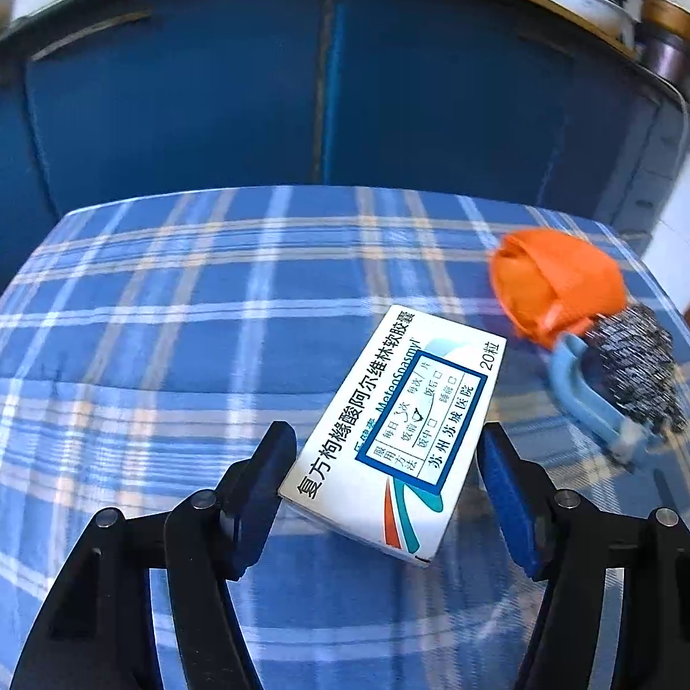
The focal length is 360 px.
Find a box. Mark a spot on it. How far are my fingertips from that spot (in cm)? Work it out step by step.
Where the fingertips would meet: pixel (388, 428), depth ≈ 13.1 cm
Box: pixel (398, 432), depth ≈ 11.0 cm
Ahead = object depth - fingertip depth = 11.0 - 13.1 = -2.1 cm
Right of the fingertips ≈ 0.3 cm
Down from the fingertips ≈ -0.4 cm
Straight-line distance = √(ahead² + right² + down²) = √((-2.1)² + 0.3² + (-0.4)²) = 2.2 cm
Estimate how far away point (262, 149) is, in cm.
39.2
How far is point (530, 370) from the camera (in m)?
0.170
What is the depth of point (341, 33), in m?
0.312
